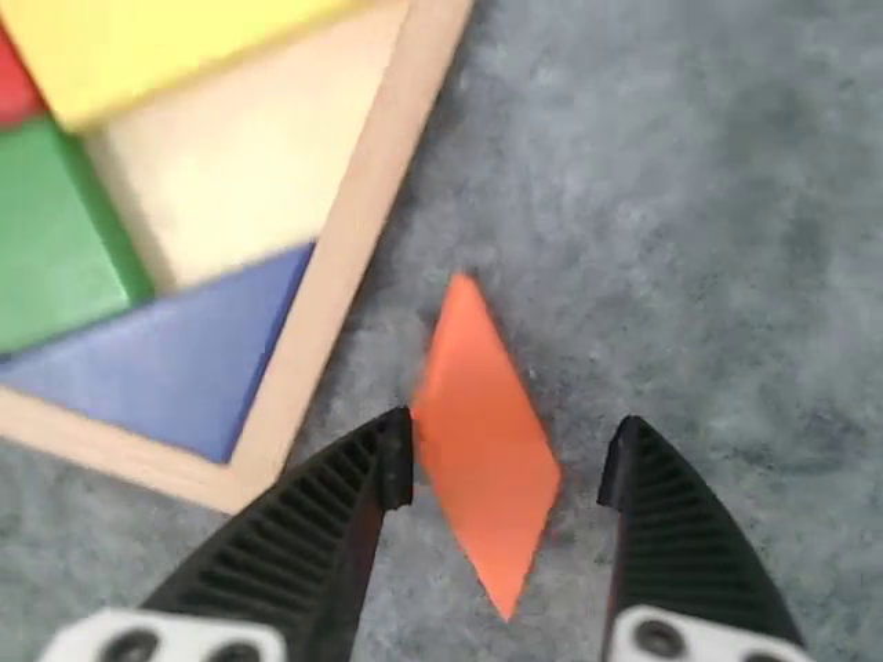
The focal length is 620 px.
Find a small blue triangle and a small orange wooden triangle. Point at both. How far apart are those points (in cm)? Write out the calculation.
Small blue triangle: at (170, 371), depth ≈ 12.1 cm
Small orange wooden triangle: at (491, 469), depth ≈ 12.8 cm
Offset in the image plane ≈ 6.6 cm
Depth offset = 12.8 − 12.1 = 0.7 cm
Total distance = √(offset in the image plane² + depth offset²) = √(6.6² + 0.7²) = 6.6 cm
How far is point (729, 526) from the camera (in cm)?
9.5
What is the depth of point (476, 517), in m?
0.130
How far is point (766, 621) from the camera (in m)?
0.078
